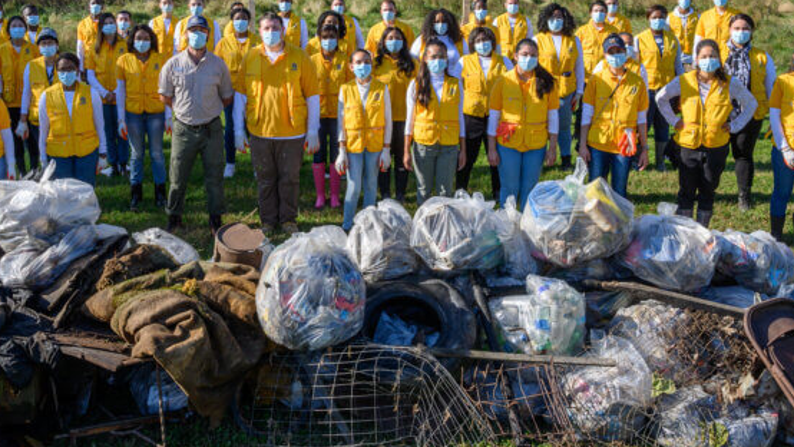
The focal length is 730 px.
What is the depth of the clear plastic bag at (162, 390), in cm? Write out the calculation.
Edge pixels: (129, 390), (184, 391)
True size: about 30.0 cm
Apparent size = sqrt((184 - 129)^2 + (391 - 390)^2) = 55 px
Depth = focal length * true size / apparent size = 730 * 30.0 / 55 = 398.2 cm
